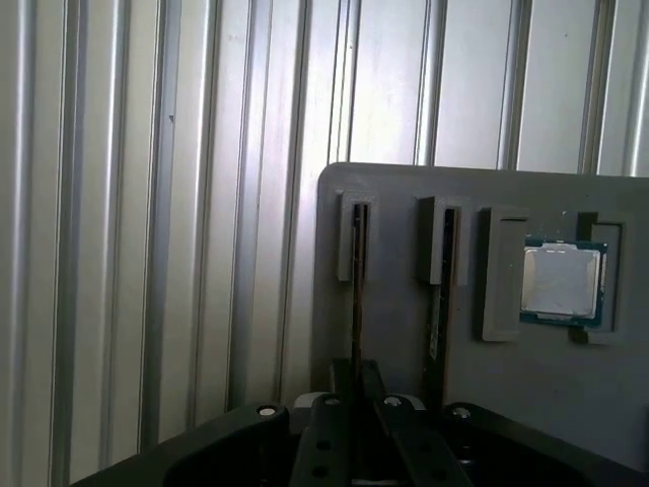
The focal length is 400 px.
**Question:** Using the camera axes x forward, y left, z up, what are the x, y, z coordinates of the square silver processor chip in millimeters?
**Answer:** [171, -102, -10]

